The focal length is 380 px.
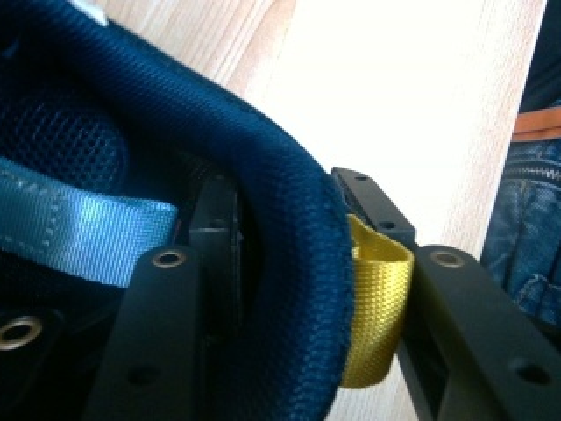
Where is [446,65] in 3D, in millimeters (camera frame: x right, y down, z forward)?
(77, -67, 179)

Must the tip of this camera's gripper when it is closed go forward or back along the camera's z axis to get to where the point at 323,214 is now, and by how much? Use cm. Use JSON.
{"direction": "back", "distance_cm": 3.1}

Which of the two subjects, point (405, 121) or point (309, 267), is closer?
point (309, 267)

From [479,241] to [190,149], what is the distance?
14.0 centimetres

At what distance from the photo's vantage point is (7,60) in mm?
101

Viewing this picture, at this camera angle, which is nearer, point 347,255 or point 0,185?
point 347,255

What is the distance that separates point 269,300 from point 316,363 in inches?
0.58

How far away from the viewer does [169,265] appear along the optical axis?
0.073 metres

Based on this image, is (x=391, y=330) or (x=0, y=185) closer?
(x=391, y=330)

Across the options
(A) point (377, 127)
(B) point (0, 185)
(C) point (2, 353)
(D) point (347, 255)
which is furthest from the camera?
(A) point (377, 127)

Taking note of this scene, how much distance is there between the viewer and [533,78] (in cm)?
29.9

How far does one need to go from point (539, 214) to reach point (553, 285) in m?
0.042

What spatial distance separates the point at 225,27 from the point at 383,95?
0.074 m

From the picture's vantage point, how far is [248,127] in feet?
0.302

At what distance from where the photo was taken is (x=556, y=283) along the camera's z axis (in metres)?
0.228

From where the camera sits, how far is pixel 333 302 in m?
0.071

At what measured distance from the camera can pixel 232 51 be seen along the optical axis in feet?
0.509

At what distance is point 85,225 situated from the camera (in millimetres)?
104

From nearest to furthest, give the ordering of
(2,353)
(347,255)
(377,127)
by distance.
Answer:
(2,353) → (347,255) → (377,127)

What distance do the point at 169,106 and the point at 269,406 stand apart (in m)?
0.080

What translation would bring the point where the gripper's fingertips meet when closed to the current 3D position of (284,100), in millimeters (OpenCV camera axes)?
(2, -41, 51)

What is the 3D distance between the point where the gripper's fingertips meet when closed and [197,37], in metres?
0.085

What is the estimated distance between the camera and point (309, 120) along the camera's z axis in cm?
16.1

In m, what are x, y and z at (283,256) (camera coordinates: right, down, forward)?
(0.000, 0.009, 0.076)

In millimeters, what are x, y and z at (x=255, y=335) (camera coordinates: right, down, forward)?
(-5, 24, 72)

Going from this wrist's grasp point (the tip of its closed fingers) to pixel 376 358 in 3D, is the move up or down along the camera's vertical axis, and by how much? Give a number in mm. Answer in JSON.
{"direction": "down", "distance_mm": 34}

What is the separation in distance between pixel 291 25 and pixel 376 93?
4.7cm
